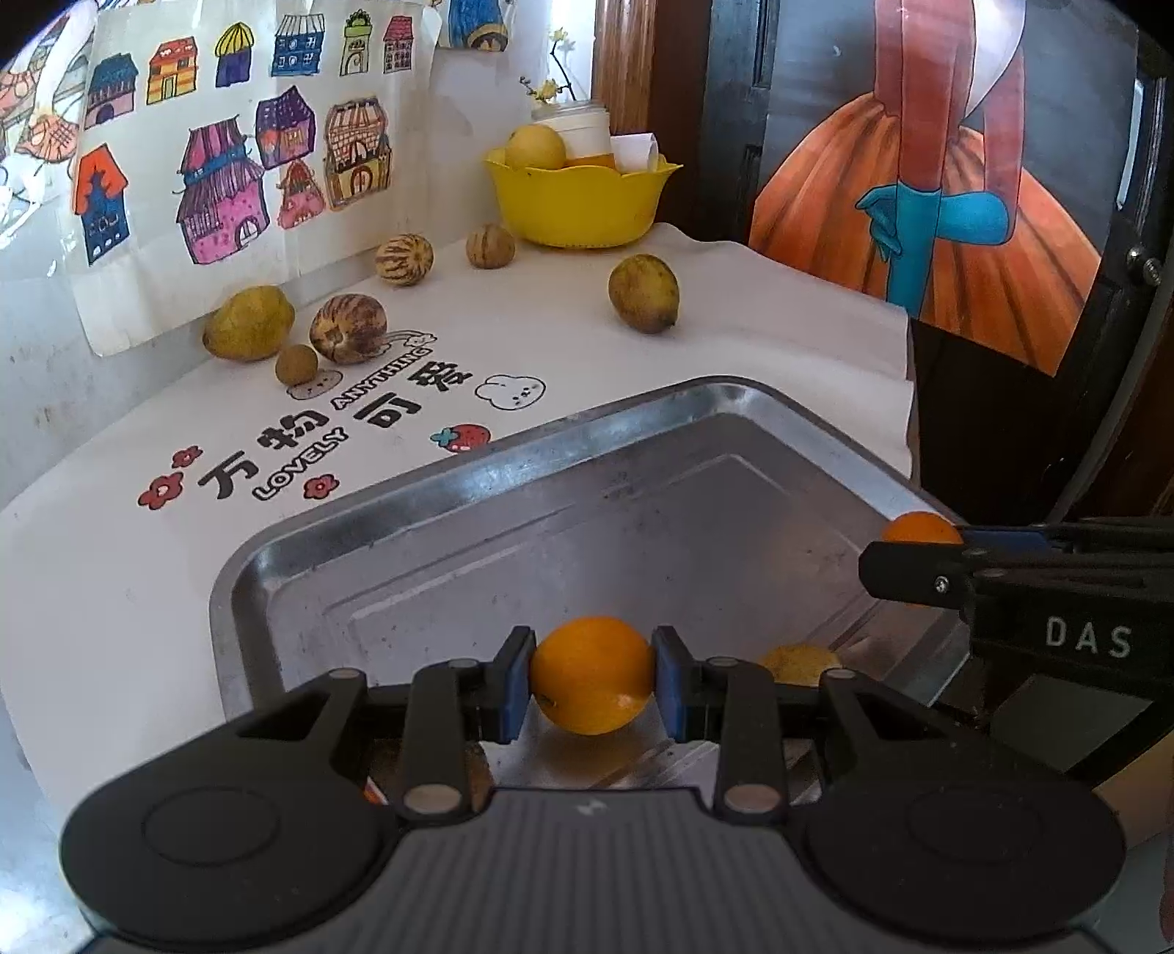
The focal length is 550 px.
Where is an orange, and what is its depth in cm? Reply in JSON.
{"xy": [591, 683], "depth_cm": 12.9}
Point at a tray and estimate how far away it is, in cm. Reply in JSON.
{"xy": [456, 485], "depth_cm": 23.7}
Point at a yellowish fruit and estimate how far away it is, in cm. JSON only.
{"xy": [800, 663], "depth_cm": 15.9}
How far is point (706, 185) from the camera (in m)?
0.747
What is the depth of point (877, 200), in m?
0.648
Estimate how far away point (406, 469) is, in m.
0.261
